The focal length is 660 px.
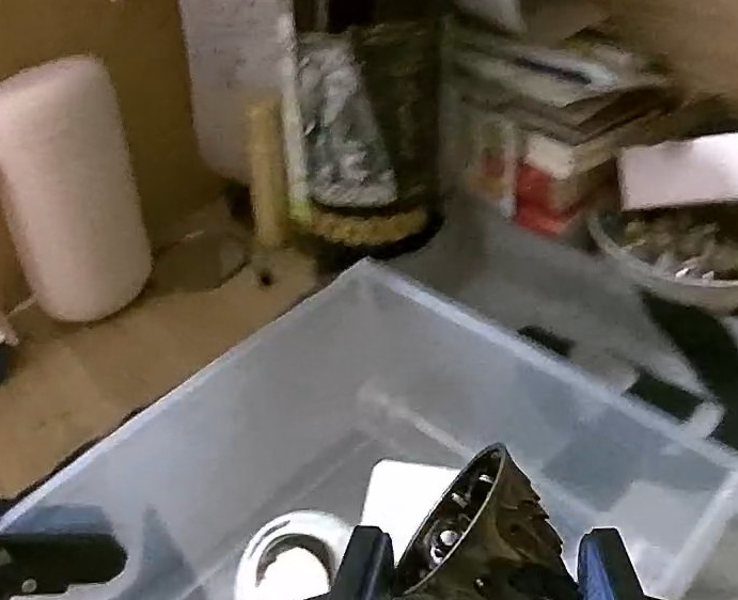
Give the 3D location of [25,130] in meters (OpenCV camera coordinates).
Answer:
(-0.186, -0.094, 0.313)

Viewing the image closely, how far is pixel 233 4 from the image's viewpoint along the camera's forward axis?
1.268ft

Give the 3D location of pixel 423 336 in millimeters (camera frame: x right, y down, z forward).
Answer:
(20, 14, 246)

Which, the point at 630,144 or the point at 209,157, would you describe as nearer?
the point at 630,144

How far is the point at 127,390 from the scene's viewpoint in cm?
34.3

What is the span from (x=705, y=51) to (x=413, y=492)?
0.307 meters

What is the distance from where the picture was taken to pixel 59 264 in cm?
36.5

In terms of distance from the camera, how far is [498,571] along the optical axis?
0.345 ft

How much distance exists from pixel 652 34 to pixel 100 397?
383mm

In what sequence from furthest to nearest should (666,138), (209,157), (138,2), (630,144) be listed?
(209,157), (138,2), (630,144), (666,138)

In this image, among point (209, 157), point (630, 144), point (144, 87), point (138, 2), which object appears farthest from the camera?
point (209, 157)

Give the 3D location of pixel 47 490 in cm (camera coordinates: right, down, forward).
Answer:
(-10.2, 5.4, 18.3)

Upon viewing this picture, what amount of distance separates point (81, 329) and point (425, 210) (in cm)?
22.6

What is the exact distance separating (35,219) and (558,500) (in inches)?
12.34

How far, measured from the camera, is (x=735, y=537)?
8.78 inches

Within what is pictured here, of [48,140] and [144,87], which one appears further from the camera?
[144,87]

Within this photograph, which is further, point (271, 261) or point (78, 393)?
point (271, 261)

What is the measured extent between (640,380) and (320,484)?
15.9 centimetres

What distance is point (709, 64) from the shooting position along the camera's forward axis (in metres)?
0.338

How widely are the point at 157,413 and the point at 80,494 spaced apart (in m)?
0.037

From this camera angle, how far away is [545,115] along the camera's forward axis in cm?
31.7

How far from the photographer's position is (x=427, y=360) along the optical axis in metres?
0.250

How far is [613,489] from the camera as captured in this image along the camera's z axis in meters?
0.208
